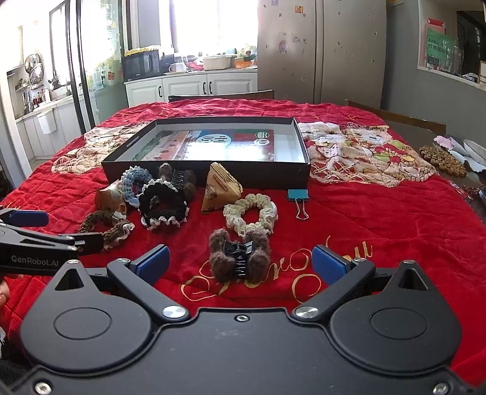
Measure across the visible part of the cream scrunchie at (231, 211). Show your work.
Actual span ≈ 5.6 cm
Edge pixels: (225, 217), (277, 211)
Apparent span = √((277 - 225)² + (217 - 211)²) = 52 px
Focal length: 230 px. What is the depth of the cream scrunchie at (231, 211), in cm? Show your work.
Distance from the camera = focal length · actual span / apparent span = 230 · 5.6 / 52 = 24.8 cm
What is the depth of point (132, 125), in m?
0.598
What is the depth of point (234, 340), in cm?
4.6
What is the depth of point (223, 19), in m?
1.845
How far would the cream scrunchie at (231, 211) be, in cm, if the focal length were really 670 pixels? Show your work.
Distance from the camera = focal length · actual span / apparent span = 670 · 5.6 / 52 = 72.2 cm
